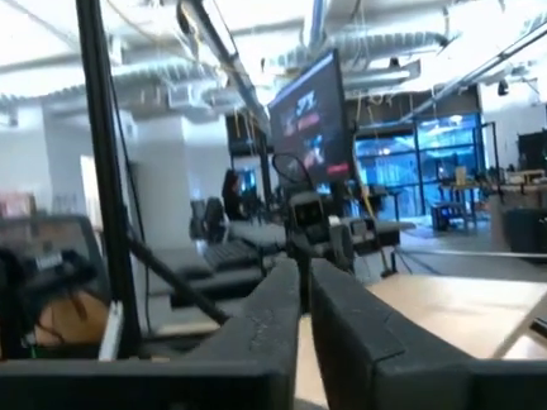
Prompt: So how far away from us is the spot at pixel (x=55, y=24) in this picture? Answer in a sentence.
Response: From the lens, the spot at pixel (x=55, y=24) is about 333 centimetres away.

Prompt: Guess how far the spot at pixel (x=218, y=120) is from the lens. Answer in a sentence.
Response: From where the picture was taken, the spot at pixel (x=218, y=120) is about 455 centimetres away.

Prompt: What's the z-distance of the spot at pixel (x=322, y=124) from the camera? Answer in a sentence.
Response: The spot at pixel (x=322, y=124) lies at roughly 127 centimetres from the camera.

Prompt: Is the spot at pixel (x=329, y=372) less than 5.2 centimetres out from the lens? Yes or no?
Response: no

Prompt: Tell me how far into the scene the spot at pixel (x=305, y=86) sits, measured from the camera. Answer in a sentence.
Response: Looking through the camera, the spot at pixel (x=305, y=86) is about 136 centimetres away.

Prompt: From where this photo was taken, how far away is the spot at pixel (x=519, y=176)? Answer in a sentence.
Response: The camera sees the spot at pixel (x=519, y=176) at a depth of 441 centimetres.

